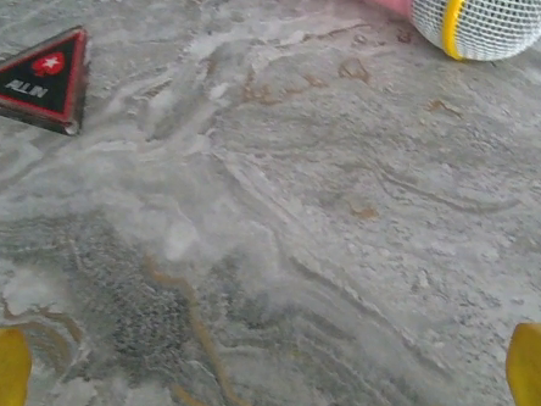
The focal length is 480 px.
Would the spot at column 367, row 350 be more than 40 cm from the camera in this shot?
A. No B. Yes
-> A
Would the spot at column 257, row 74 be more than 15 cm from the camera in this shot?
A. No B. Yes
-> B
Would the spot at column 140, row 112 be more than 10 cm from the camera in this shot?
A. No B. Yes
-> B
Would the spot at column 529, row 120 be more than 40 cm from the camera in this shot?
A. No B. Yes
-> A
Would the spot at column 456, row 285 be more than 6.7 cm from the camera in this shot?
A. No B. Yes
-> B
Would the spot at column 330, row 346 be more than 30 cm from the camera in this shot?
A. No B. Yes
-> A
